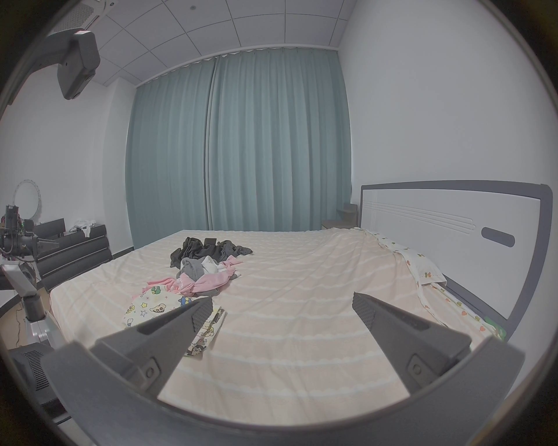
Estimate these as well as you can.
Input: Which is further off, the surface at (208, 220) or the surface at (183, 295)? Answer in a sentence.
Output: The surface at (208, 220) lies farther out.
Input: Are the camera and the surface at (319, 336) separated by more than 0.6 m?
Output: No
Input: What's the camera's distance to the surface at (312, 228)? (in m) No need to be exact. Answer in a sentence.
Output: The camera is 1.8 m from the surface at (312, 228).
